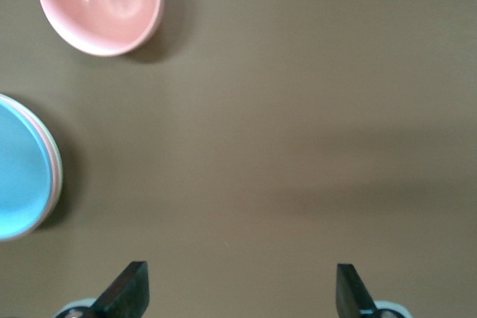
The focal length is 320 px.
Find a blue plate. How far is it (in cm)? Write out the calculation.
Location: (16, 172)
Opposite edges: (31, 111), (31, 231)
Apparent size = 231 - 111 = 120 px
Real size ≈ 16.0 cm
Depth = focal length * real size / apparent size = 320 * 16.0 / 120 = 42.7 cm
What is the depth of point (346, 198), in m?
0.428
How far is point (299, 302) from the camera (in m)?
0.470
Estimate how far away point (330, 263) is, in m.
0.452
